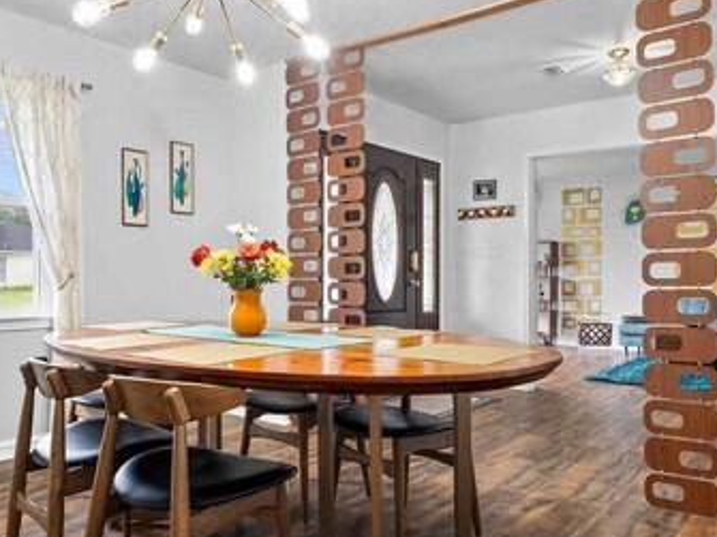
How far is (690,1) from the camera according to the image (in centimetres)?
300

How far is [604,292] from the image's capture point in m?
9.72

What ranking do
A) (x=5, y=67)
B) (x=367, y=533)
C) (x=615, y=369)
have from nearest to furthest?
(x=367, y=533) → (x=5, y=67) → (x=615, y=369)

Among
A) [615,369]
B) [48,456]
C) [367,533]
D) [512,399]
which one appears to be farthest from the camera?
[615,369]

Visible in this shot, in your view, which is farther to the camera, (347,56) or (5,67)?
(347,56)

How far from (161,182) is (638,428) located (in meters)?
3.67

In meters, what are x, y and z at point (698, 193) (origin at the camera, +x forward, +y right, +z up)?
(2.85, 1.51, 0.33)

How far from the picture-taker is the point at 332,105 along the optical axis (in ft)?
14.2

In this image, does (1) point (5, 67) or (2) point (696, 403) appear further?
(1) point (5, 67)

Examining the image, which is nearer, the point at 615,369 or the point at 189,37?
the point at 189,37

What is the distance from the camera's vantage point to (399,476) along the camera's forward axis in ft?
7.35

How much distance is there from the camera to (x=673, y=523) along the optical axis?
2734mm

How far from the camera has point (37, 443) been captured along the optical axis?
213 cm

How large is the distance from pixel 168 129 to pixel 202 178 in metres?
0.42

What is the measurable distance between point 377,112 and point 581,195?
5371 millimetres

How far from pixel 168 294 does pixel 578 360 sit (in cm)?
539

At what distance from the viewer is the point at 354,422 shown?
2.36 m

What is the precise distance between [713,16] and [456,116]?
272 cm

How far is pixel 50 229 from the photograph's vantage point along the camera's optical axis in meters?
3.77

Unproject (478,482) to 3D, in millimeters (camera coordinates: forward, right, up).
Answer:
(3259, 610, -1091)

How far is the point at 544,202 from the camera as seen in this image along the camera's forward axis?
1035 centimetres

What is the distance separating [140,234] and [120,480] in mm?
2782

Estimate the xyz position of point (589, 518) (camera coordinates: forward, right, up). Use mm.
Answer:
(2769, 999, -1084)
